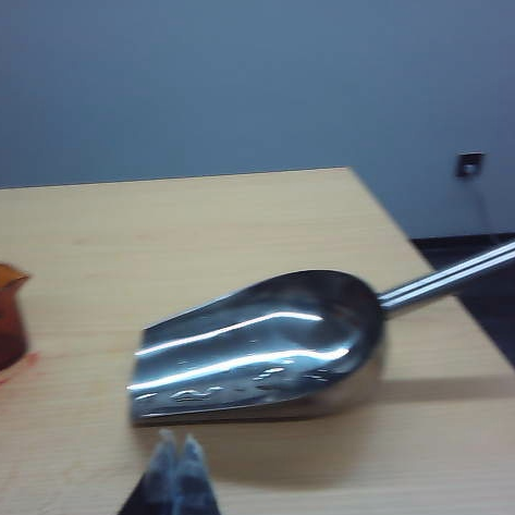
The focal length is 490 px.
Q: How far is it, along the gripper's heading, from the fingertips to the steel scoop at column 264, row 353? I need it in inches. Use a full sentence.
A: To be level with the steel scoop at column 264, row 353, the gripper must still advance 7.4 in.
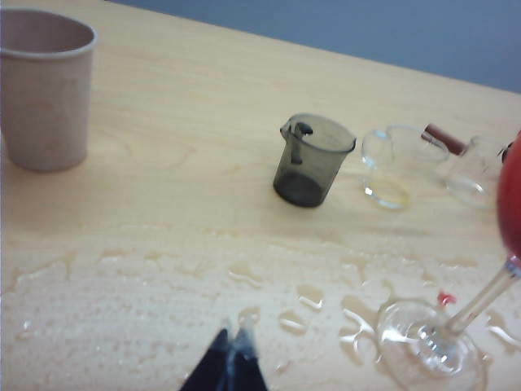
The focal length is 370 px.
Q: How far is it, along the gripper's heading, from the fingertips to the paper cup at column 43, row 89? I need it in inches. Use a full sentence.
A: To be level with the paper cup at column 43, row 89, the gripper must still advance 6.5 in.
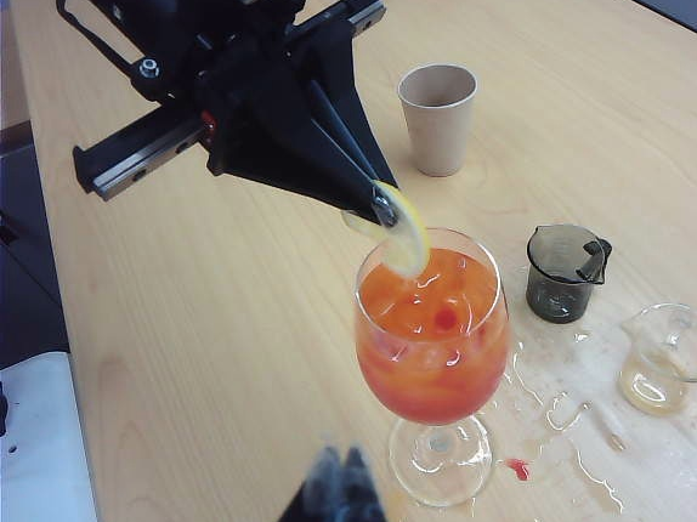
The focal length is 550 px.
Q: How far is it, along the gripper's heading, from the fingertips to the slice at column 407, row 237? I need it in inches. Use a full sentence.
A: To be level with the slice at column 407, row 237, the gripper must still advance 5.8 in.
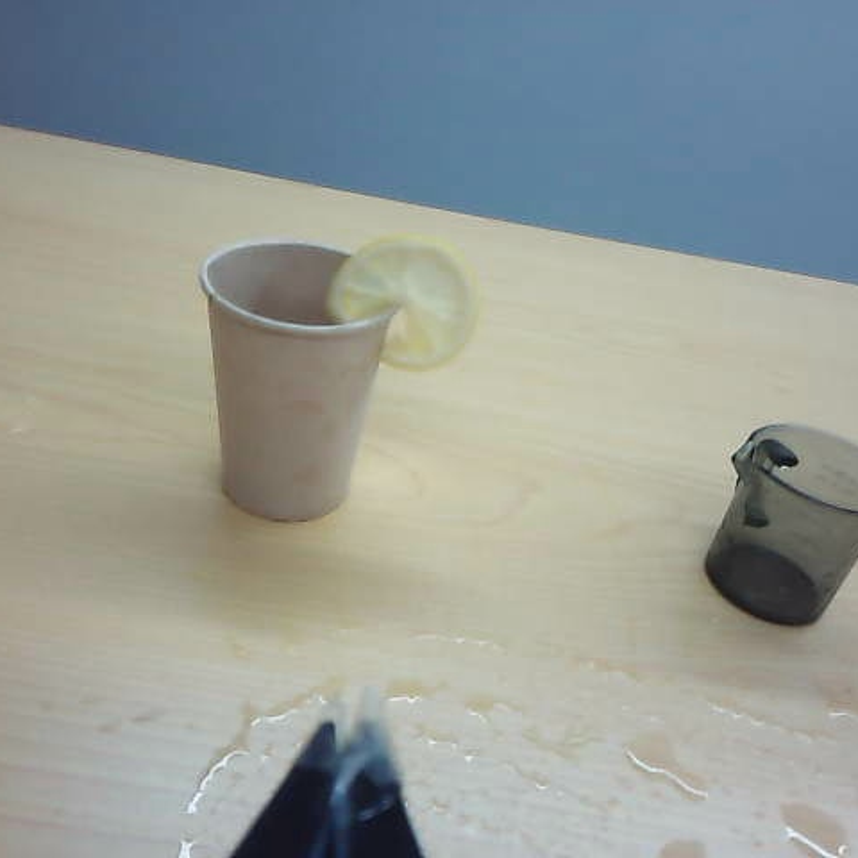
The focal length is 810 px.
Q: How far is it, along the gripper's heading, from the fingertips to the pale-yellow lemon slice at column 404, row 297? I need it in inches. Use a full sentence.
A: To be level with the pale-yellow lemon slice at column 404, row 297, the gripper must still advance 8.4 in.
